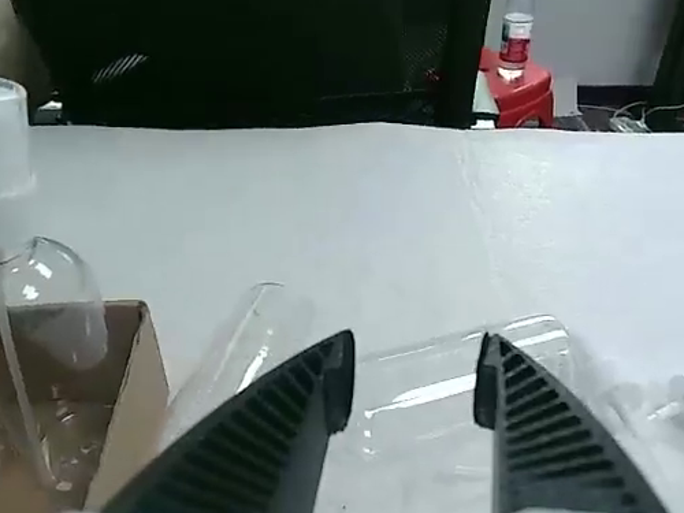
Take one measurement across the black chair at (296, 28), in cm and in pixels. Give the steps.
Actual span ≈ 41.6 cm
Opposite edges: (25, 28), (484, 28)
Span in the image = 484 - 25 = 459 px
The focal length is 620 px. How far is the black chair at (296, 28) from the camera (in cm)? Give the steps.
Depth = focal length · actual span / span in the image = 620 · 41.6 / 459 = 56.2 cm
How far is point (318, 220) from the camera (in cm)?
36.0
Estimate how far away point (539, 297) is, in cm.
31.3
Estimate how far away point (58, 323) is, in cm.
19.0
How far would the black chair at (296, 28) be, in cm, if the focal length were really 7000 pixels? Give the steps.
Depth = focal length · actual span / span in the image = 7000 · 41.6 / 459 = 634.4 cm
